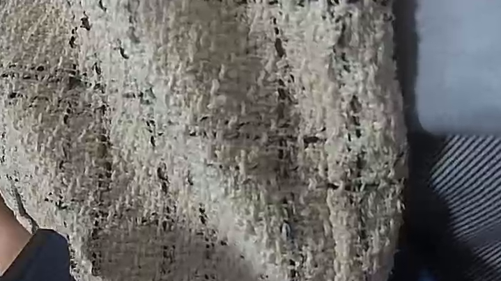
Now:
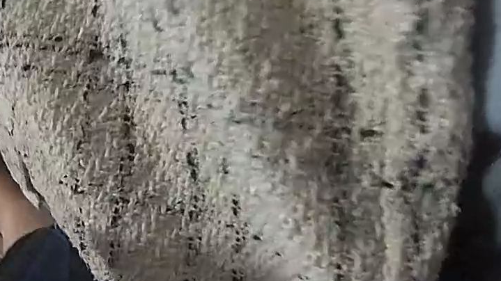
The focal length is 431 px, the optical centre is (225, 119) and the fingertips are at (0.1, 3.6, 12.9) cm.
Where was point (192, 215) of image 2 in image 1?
[165, 225]
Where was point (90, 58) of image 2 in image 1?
[69, 85]
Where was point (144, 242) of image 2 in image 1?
[123, 252]
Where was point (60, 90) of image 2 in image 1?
[43, 115]
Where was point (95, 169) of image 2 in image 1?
[76, 186]
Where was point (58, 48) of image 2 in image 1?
[40, 77]
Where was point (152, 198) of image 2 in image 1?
[128, 211]
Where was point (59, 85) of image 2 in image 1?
[42, 110]
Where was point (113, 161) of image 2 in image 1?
[93, 178]
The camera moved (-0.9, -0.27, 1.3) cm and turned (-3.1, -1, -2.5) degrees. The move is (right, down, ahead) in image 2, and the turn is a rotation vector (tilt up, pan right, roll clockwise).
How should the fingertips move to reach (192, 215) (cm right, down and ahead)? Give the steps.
Match in image 1: (165, 225)
Lens distortion: small
With the camera's turn undone = (165, 225) rotated by (3.1, 1, 2.5) degrees = (169, 198)
Shift in x = 169 − 192 = -23 px
Pixels from centre = 169 − 225 = -56 px
Depth = (focal length × move right − pixels from centre × move ahead) / shift = (431 × (-0.9) − (-56) × 1.3) / (-23) = (-387.9 − (-72.8)) / (-23) = -315.1 / (-23) = 13.7 cm
Right of the camera = (x − centre x) × depth / focal length = (192 − 225) × 13.7 / 431 = -1.0 cm
Down from the camera = (y − centre y) × depth / focal length = (215 − 119) × 13.7 / 431 = 3.1 cm
Offset = (right, down, depth) − fingertips = (-1.0, 3.1, 13.7) − (0.1, 3.6, 12.9) = (-1.1, -0.5, 0.8) cm
Between the fingers? maybe
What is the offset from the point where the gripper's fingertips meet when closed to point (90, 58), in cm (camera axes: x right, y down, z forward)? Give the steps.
Match in image 1: (69, 85)
Lens distortion: too large to triangulate
Depth by eye ≈ 13.7 cm
Right of the camera ≈ -4.5 cm
Down from the camera ≈ -2.1 cm
Offset = (right, down, depth) − fingertips = (-4.5, -2.1, 13.7) − (0.1, 3.6, 12.9) = (-4.6, -5.7, 0.8) cm
Between the fingers? no
